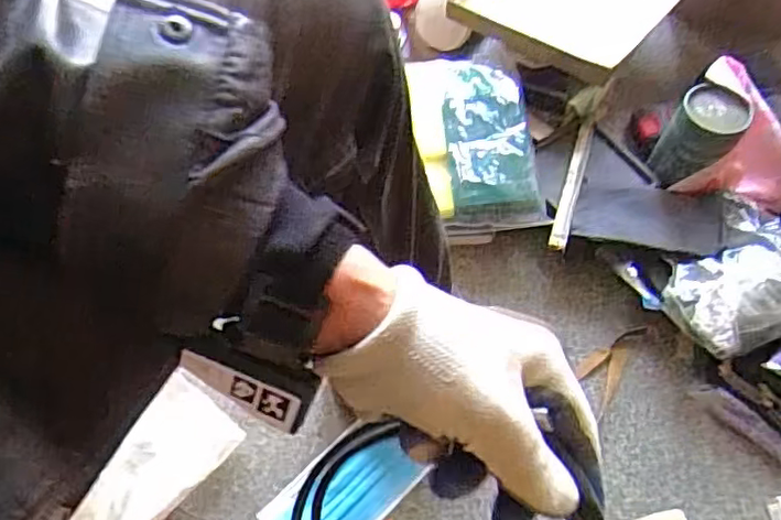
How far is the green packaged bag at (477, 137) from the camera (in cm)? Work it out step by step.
Edge pixels: (480, 43), (518, 228)
Real span ≈ 22.2 cm
Span in pixels = √((518 − 480)² + (228 − 43)²) = 189 px
Focal length ≈ 670 px
Depth = focal length × real span ÷ span in pixels = 670 × 22.2 ÷ 189 = 78.7 cm
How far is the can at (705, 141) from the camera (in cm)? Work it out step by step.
Edge pixels: (731, 90), (662, 187)
Real span ≈ 13.3 cm
Span in pixels = √((731 − 662)² + (187 − 90)²) = 119 px
Depth = focal length × real span ÷ span in pixels = 670 × 13.3 ÷ 119 = 74.9 cm
